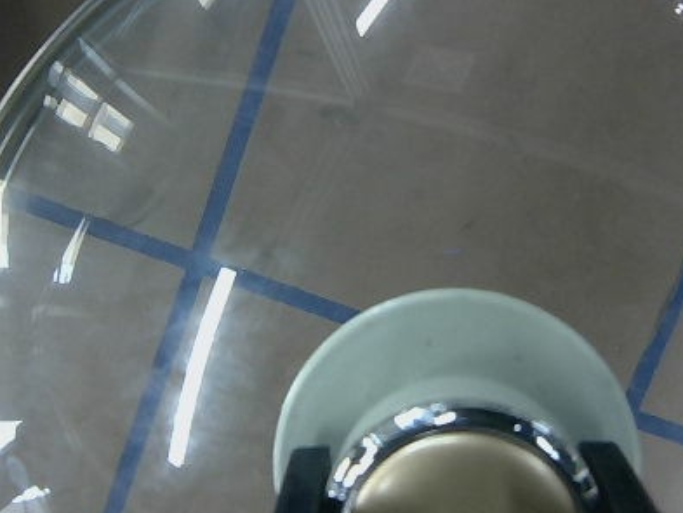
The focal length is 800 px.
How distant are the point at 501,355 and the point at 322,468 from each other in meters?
0.04

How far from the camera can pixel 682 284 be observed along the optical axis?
383 millimetres

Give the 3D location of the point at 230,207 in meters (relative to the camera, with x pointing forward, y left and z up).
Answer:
(0.337, 0.046, 0.020)

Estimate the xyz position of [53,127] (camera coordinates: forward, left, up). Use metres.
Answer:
(0.205, 0.072, 0.033)

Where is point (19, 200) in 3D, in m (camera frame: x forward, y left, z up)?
(0.210, 0.081, 0.014)

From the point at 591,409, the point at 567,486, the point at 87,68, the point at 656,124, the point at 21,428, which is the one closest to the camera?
the point at 567,486

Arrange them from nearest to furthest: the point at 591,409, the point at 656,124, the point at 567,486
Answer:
the point at 567,486, the point at 591,409, the point at 656,124

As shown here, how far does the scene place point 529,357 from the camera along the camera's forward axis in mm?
158

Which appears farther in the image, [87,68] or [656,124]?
[656,124]

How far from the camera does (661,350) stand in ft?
1.31

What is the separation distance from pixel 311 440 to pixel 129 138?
110 millimetres

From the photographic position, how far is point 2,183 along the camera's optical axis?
8.05 inches

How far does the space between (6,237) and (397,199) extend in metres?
0.20

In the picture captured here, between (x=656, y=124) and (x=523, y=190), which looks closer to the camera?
(x=656, y=124)

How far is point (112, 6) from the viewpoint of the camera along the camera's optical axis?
0.636 ft

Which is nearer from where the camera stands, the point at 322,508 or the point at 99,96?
the point at 322,508

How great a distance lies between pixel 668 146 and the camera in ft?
1.14

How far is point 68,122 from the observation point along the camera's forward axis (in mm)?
207

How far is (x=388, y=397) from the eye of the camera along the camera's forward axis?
0.15m

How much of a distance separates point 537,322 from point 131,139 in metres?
0.13

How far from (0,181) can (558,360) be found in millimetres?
141

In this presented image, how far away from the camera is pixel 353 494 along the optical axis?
0.441 ft
